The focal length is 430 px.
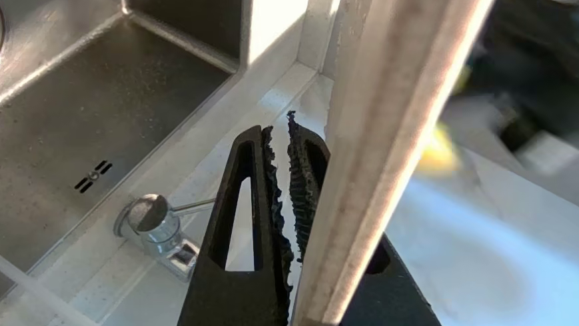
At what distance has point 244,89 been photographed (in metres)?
0.64

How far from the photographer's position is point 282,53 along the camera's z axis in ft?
2.31

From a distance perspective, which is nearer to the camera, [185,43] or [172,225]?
[172,225]

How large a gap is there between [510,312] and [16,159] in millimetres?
647

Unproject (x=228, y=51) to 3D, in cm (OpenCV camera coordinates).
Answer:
(-8.7, -15.9, 60.1)

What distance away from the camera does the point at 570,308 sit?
1.976 ft

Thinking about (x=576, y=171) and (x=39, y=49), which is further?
(x=576, y=171)

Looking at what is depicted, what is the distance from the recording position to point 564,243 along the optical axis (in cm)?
66.4

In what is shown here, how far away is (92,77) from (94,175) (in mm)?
153

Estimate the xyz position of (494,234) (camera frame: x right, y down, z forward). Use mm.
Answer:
(292, 103, 656)

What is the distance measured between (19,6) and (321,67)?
489mm

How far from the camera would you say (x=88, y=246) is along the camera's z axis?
1.532 feet

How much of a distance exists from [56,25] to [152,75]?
0.455 feet

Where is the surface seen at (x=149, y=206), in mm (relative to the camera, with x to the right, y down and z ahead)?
(-152, 47, 450)

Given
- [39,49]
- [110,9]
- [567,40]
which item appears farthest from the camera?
[110,9]

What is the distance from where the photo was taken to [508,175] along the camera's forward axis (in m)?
0.73

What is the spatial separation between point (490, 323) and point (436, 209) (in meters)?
0.17

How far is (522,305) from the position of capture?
1.952 ft

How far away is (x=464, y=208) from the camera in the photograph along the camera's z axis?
67.5 centimetres

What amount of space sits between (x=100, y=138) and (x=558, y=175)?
667mm

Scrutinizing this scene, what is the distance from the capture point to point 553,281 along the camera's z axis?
62.3cm

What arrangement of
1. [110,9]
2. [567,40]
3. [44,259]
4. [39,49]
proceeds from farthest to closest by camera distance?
[110,9], [39,49], [44,259], [567,40]
